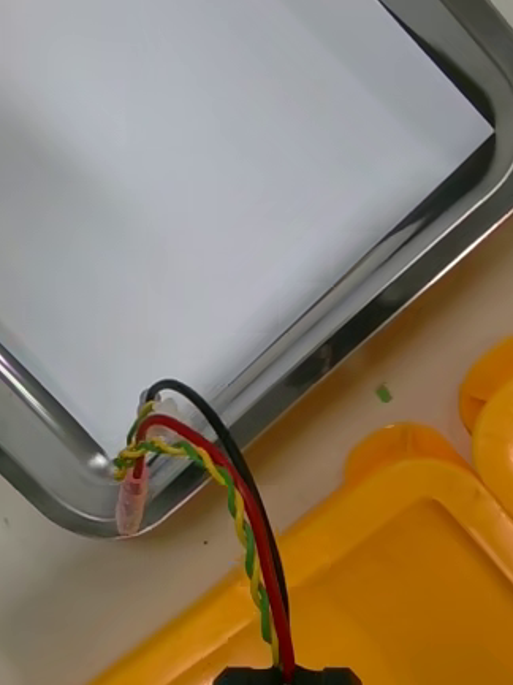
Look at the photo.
i need the depth for point (171, 151)
A rough figure will do.
about 260 millimeters
Find the depth of point (379, 273). A rough figure will do.
about 243 millimeters
Quick one: how much further out is point (41, 524) than point (358, 305)? A rough figure will do.
about 70 millimeters
How much greater is the camera distance to point (350, 606) than to point (214, 5)? A rough figure will do.
about 42 millimeters
Is point (312, 447) in excess of 500 millimeters from the lens? True or false?
false
